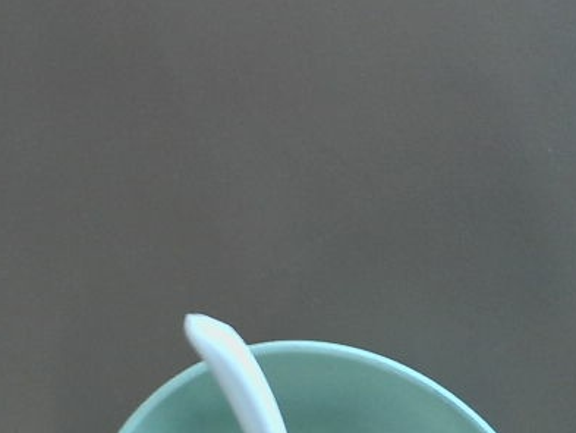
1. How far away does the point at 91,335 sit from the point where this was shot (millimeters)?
253
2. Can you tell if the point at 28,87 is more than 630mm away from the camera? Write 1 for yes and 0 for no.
0
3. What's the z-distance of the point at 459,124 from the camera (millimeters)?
232
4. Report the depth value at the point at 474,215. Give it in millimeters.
230
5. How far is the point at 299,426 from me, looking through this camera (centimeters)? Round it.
23
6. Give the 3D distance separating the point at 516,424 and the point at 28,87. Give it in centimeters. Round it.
22
